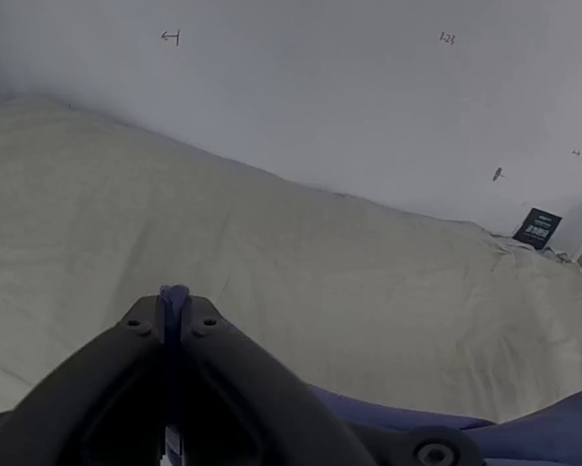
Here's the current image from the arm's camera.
Input: How far is the point at x=160, y=12 from where the picture was taken? Round it. Spell it out.
Output: twenty-nine inches
Input: How far is the point at x=412, y=147 from where the picture was taken? Round it. Spell it out.
Output: thirty-nine inches
Input: How far is the point at x=293, y=70 from where the picture was taken? Round it. Spell it out.
Output: thirty-three inches
Input: How far is the point at x=348, y=231 from where the picture was taken? Round it. Spell it out.
Output: thirty-six inches
Input: How far is the point at x=446, y=268 from where the picture was taken? Round it. Spell it out.
Output: thirty-six inches
Input: How far is the point at x=196, y=12 from where the picture was taken? Round it. Spell it out.
Output: twenty-nine inches
